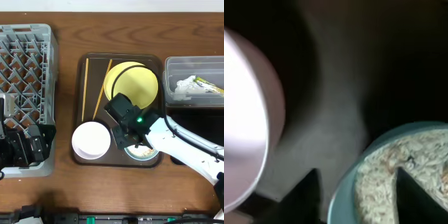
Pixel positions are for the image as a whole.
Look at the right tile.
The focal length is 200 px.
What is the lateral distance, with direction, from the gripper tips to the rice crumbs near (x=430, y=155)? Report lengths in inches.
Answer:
2.0 inches to the right
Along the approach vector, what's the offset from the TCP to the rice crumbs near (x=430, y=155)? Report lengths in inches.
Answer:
1.5 inches
